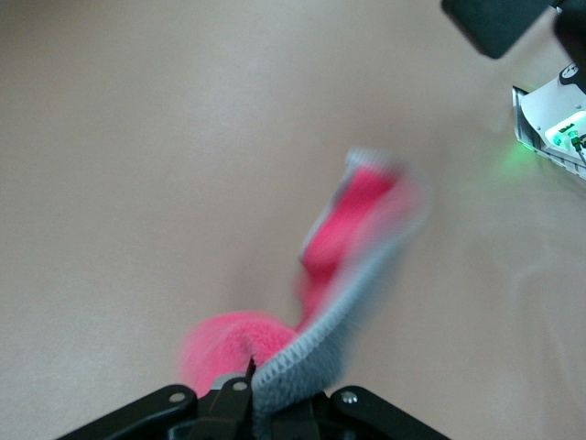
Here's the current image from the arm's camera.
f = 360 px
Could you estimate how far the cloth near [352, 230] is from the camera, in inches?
10.6 inches.
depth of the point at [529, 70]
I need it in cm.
91.2 centimeters.
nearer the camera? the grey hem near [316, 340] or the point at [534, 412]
The grey hem near [316, 340].
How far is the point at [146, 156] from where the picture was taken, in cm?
43.1 centimeters.
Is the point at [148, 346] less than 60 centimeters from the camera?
Yes.
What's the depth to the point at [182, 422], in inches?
4.1 inches.
